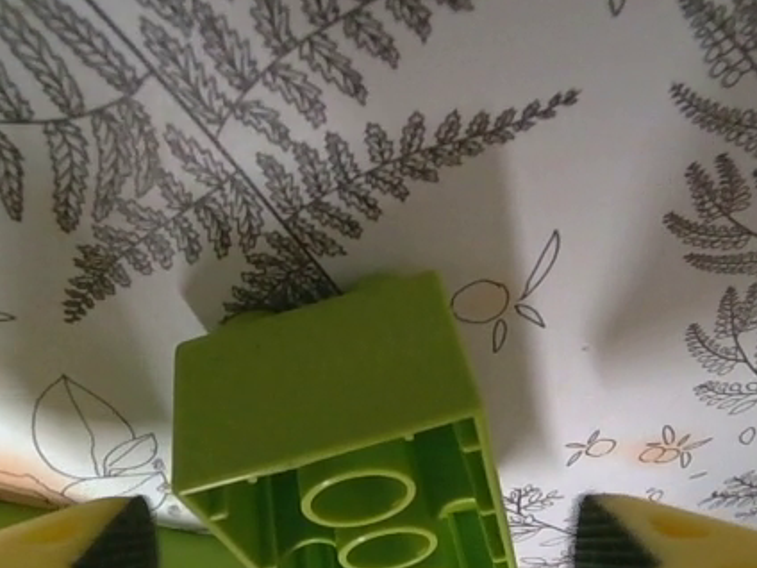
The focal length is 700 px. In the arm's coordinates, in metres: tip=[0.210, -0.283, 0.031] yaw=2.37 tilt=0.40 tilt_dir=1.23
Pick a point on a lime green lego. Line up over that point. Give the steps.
Lime green lego: at (343, 465)
Where the gripper would land: (362, 525)
Offset right in the picture ≈ -0.002 m
Offset up in the picture ≈ 0.024 m
Picture right, in the arm's axes = (cos(yaw), sin(yaw)) = (cos(2.37), sin(2.37)) = (-0.717, 0.697)
Picture up, in the arm's axes = (-sin(yaw), cos(yaw)) = (-0.697, -0.717)
Move = offset right × picture right + offset up × picture up = -0.002 × (-0.717, 0.697) + 0.024 × (-0.697, -0.717) = (-0.015, -0.019) m
Target = tip + move = (0.210, -0.283) + (-0.015, -0.019) = (0.195, -0.302) m
Length of the move = √((-0.015)² + (-0.019)²) = 0.024 m
Lined up before the move (within 0.02 m)? 0.024 ≥ 0.02, so no
